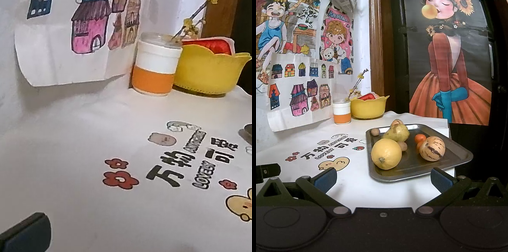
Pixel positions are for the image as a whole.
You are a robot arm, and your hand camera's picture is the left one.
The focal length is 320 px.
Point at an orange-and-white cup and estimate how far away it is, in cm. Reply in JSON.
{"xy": [155, 71], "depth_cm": 56.4}
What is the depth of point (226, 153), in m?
0.383
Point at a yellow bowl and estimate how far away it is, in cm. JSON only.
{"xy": [212, 71], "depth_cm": 61.5}
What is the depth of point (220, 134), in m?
0.450
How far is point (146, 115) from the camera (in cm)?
46.6
